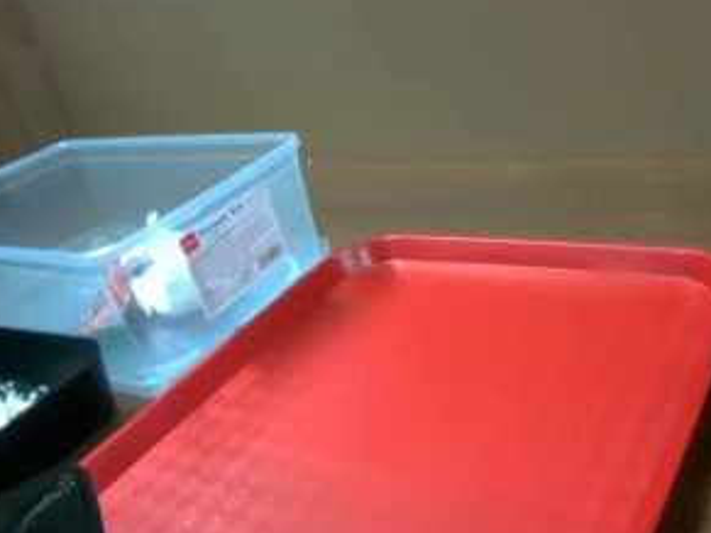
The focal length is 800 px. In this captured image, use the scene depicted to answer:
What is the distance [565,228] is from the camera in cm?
55.9

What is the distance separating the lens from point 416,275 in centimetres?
56.1

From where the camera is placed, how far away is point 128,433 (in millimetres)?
471

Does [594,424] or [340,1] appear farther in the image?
[340,1]

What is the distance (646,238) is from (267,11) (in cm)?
46.0

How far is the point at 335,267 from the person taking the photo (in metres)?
0.587

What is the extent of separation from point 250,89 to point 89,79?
0.867 ft

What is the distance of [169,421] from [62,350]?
10.5 cm

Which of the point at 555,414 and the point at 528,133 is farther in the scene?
the point at 528,133

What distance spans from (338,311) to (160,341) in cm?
11.4

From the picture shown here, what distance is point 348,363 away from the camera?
0.488 m

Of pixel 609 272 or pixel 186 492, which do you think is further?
pixel 609 272

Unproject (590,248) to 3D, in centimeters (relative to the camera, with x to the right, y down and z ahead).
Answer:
(15.1, -1.2, 49.1)

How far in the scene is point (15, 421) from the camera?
465 millimetres

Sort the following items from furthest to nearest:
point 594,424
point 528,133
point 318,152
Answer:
point 318,152, point 528,133, point 594,424

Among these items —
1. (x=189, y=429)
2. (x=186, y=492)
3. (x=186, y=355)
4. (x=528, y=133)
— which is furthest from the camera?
(x=528, y=133)

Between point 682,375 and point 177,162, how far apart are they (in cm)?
45.1

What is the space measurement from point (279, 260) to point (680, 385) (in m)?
0.295

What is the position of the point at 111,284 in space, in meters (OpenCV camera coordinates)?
(-0.136, 0.009, 0.481)

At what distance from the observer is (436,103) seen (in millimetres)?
728

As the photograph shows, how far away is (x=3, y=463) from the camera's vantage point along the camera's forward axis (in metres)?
0.462

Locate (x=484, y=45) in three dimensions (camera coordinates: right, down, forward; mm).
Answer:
(113, -191, 665)

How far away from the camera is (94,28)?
95.9 centimetres
